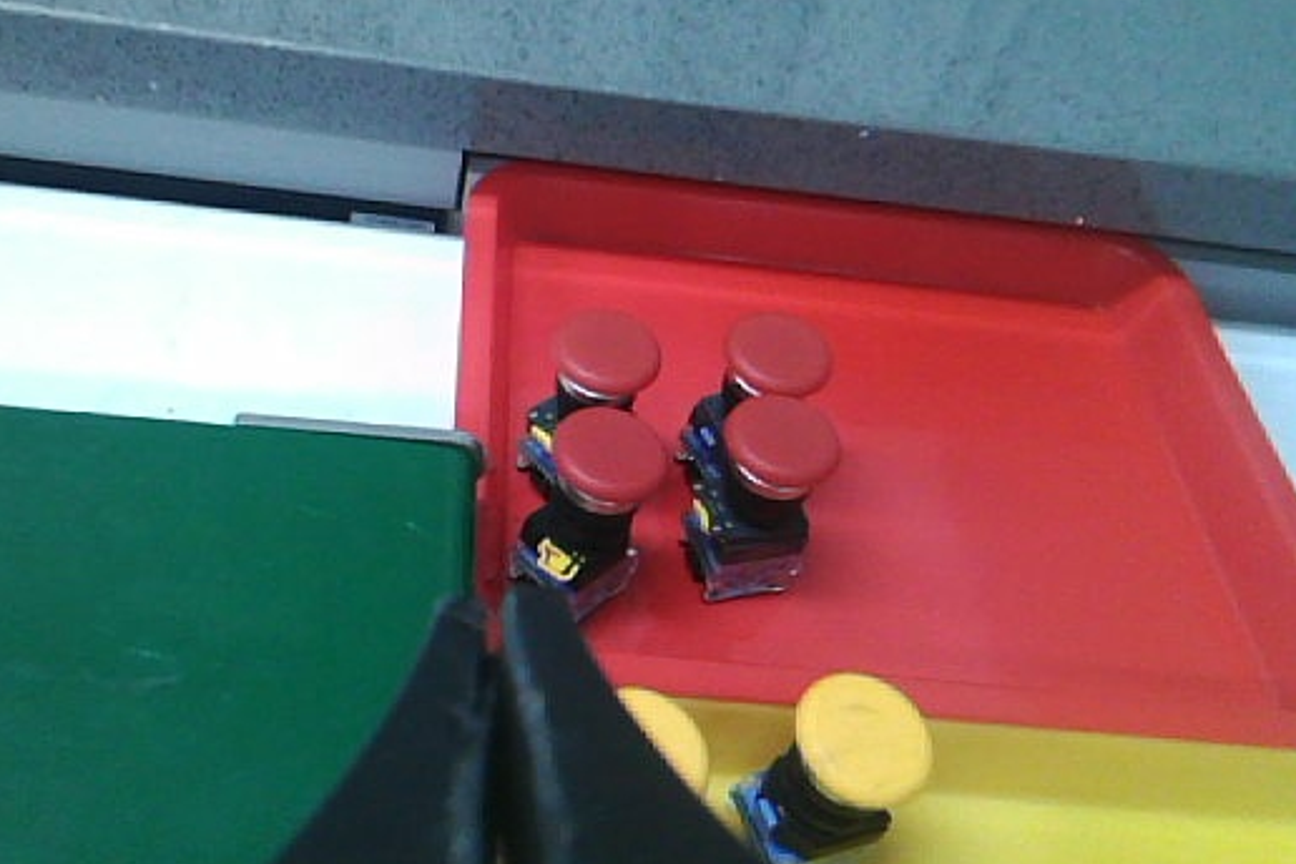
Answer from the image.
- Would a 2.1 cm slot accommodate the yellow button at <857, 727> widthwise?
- No.
